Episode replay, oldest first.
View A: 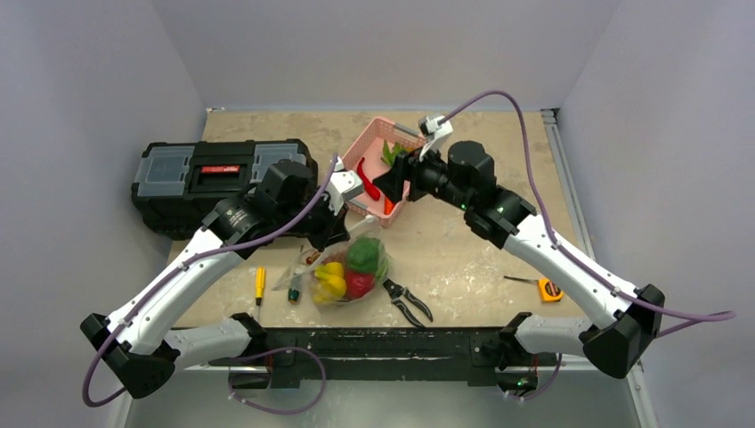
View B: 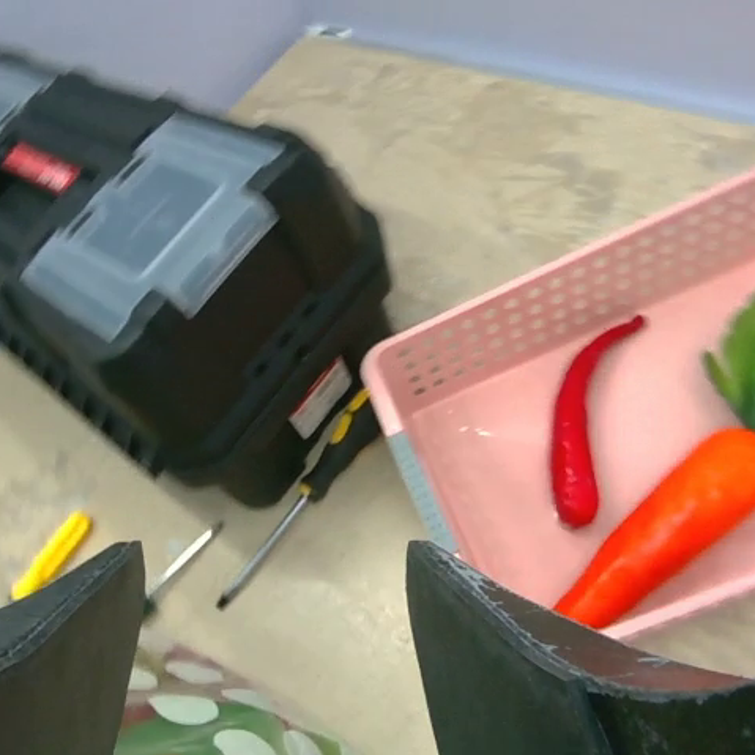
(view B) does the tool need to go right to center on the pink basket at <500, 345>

yes

